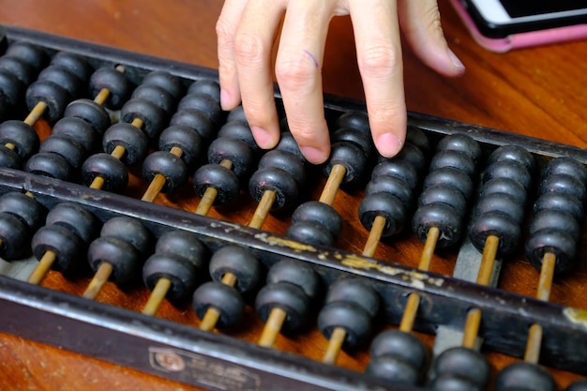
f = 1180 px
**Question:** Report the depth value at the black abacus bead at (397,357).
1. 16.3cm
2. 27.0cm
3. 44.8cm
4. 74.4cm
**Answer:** 3

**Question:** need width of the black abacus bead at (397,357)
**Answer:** 2.1cm

